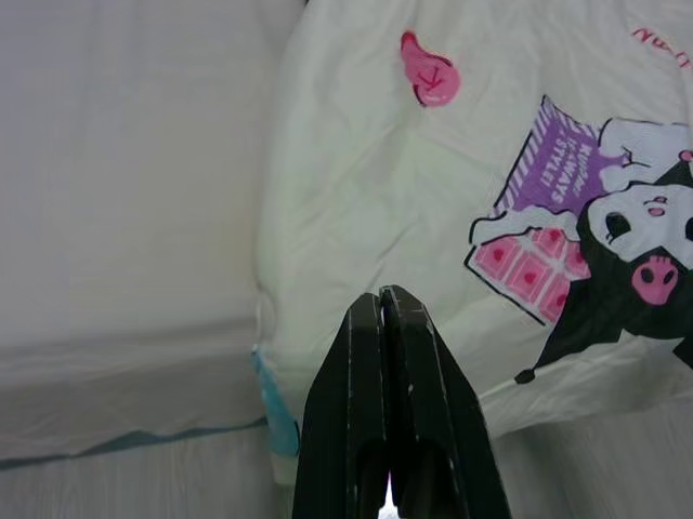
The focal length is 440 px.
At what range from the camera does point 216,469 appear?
2.263 feet

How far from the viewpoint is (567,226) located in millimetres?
334

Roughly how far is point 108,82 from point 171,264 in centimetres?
22.0

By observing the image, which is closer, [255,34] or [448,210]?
[448,210]

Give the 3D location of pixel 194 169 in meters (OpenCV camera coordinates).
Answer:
(-0.131, -0.080, 0.376)

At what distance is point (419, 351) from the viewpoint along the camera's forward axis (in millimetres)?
76

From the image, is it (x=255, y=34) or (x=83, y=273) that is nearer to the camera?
(x=83, y=273)

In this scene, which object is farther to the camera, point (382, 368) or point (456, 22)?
point (456, 22)

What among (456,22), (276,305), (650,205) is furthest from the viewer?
(456,22)

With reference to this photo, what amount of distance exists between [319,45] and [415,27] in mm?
95

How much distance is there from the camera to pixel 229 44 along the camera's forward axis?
1.474 feet

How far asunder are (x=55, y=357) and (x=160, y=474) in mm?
448

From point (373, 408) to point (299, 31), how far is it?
0.39m

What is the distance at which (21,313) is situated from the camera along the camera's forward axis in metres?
0.32

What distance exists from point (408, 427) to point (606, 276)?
325 mm

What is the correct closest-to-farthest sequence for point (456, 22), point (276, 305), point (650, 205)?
point (276, 305), point (650, 205), point (456, 22)

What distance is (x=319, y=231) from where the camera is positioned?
0.30 m

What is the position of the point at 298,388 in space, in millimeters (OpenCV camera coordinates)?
(-34, 83, 294)

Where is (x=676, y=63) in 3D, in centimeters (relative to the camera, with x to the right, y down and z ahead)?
(32.1, -19.8, 43.7)

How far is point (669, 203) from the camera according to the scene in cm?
35.2

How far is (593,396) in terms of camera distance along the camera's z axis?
383mm

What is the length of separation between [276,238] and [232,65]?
0.755 ft

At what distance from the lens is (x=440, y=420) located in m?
0.07
